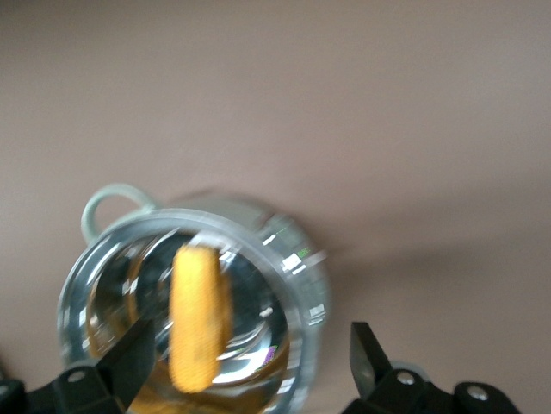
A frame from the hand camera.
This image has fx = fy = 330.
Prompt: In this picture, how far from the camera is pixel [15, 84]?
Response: About 436 millimetres from the camera.

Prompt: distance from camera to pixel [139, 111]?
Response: Its depth is about 420 millimetres.

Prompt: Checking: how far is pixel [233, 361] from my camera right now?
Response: Depth: 374 millimetres.

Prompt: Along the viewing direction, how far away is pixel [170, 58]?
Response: 409 millimetres or so.

